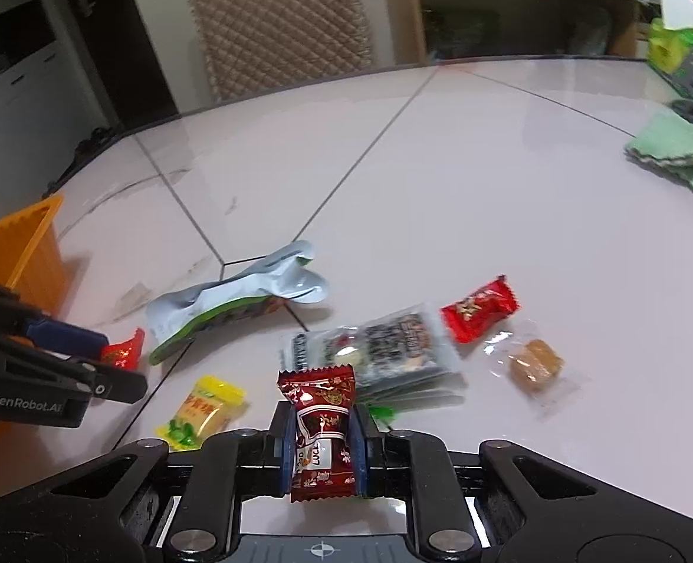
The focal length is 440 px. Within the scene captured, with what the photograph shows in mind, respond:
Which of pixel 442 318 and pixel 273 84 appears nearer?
pixel 442 318

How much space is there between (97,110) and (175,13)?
2.041 m

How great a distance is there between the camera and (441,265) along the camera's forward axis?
270mm

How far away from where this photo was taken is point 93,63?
249.4 centimetres

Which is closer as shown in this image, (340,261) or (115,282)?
(340,261)

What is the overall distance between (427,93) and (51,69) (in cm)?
284.9

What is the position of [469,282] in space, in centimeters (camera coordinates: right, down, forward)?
(7.4, 0.0, 25.7)

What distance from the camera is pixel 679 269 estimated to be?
233mm

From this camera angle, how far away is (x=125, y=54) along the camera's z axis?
2.485 m

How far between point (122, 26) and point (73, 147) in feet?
2.959

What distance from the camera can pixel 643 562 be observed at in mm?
42

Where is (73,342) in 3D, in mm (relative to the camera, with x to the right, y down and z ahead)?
(-158, 34, 219)

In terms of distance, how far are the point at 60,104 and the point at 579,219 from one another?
9.957ft

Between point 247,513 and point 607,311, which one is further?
point 607,311

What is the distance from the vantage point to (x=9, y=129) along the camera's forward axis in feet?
5.894

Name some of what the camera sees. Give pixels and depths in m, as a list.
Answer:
- quilted chair (282, 13): 0.962 m
- dark red candy (320, 425): 0.124 m

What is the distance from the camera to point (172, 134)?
521 mm

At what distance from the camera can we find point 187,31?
3.808 ft
